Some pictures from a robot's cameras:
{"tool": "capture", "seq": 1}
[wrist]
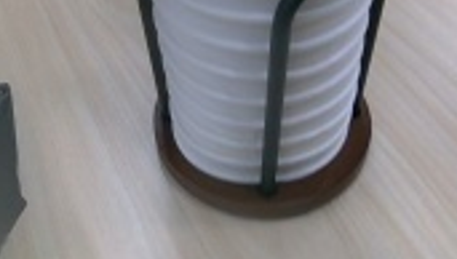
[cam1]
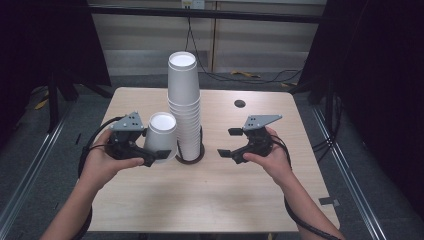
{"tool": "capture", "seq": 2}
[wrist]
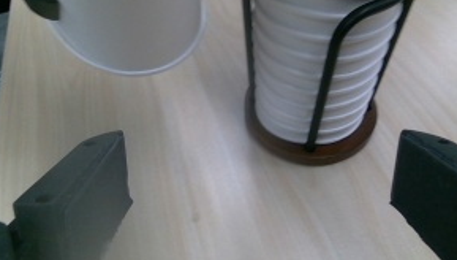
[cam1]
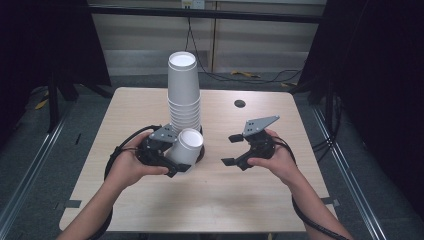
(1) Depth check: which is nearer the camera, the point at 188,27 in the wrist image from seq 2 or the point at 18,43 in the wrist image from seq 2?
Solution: point at 188,27 in the wrist image from seq 2
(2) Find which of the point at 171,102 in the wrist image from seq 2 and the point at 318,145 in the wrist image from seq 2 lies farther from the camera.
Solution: point at 171,102 in the wrist image from seq 2
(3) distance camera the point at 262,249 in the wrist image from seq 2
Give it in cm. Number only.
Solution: 22.8
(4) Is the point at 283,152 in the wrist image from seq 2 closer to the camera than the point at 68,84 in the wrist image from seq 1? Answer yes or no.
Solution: yes
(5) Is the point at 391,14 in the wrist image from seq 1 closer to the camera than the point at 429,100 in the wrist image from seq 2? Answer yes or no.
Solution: no
